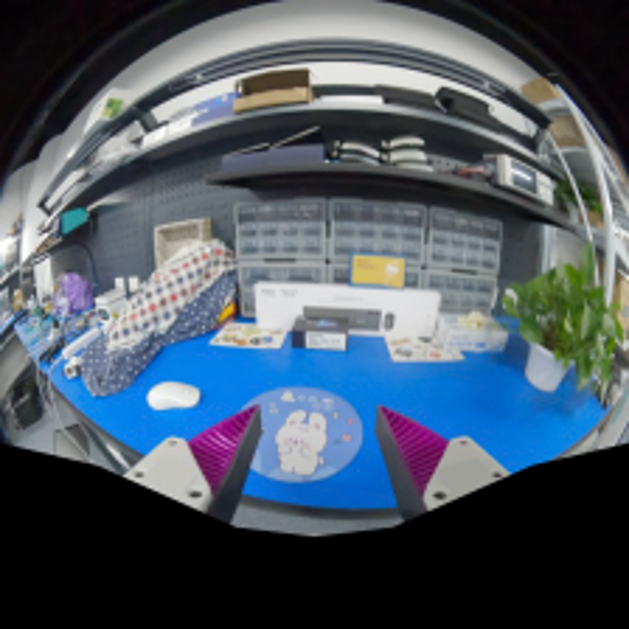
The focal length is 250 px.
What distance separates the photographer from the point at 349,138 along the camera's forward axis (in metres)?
0.67

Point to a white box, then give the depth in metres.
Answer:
(310, 301), 0.685 metres

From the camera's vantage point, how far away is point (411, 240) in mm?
646

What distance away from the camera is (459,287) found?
2.209 feet

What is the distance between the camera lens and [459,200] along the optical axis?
0.70m

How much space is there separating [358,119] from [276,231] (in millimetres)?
445

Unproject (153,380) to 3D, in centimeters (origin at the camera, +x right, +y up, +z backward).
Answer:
(-37.6, -15.5, -46.3)

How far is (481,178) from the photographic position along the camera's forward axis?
430 millimetres

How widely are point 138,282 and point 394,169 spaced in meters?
1.22

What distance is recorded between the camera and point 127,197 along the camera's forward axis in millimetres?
858

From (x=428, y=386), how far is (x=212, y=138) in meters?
1.04

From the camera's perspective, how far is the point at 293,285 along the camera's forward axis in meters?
0.68

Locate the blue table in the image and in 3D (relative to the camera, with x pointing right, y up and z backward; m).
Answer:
(450, 400), at (0.276, -0.176, -0.423)

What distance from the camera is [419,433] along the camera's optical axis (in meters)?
0.11

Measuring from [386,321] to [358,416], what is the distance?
345 mm

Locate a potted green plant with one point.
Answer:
(571, 324)

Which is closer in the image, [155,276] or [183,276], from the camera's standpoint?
[183,276]

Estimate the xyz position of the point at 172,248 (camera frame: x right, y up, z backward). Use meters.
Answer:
(-0.609, 0.279, -0.898)

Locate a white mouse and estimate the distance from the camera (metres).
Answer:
[175,397], 0.390 metres

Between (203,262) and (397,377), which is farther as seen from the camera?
(203,262)

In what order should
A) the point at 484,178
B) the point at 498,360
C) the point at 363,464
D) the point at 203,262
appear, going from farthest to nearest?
the point at 203,262, the point at 498,360, the point at 484,178, the point at 363,464
